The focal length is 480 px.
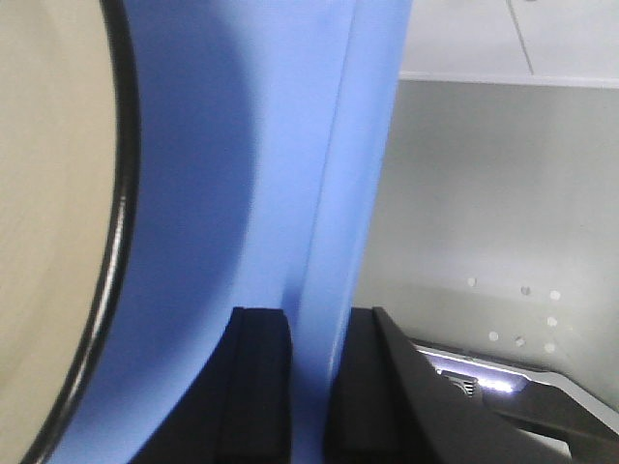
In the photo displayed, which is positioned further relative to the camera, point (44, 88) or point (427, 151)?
point (427, 151)

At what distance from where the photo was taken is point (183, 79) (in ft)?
0.570

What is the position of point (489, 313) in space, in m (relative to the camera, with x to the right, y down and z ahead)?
(0.390, 0.208, 1.046)

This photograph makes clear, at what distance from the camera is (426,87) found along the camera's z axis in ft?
3.226

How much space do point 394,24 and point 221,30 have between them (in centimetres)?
7.6

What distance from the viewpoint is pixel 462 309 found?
1076 millimetres

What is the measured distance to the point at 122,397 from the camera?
15.5 cm

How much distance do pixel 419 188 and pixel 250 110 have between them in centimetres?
101.6

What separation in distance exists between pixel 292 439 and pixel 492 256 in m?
1.039

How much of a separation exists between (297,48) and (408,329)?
41.46 inches

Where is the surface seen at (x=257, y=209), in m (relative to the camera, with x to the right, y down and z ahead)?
(-0.017, -0.003, 0.157)

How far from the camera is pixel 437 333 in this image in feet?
3.622

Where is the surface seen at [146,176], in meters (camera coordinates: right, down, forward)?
(-0.058, -0.015, 0.173)

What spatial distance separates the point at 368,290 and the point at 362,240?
1.110 metres

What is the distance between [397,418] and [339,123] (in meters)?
0.065

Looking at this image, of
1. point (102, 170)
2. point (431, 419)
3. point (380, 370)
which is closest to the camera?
point (431, 419)

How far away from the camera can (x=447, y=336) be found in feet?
3.583

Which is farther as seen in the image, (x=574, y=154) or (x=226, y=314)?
(x=574, y=154)

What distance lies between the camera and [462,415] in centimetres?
7.3

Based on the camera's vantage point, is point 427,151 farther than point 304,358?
Yes

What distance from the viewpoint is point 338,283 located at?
0.104 metres

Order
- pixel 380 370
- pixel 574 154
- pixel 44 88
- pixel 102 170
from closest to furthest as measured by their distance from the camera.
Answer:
pixel 380 370
pixel 102 170
pixel 44 88
pixel 574 154

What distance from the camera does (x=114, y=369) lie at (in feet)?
0.514
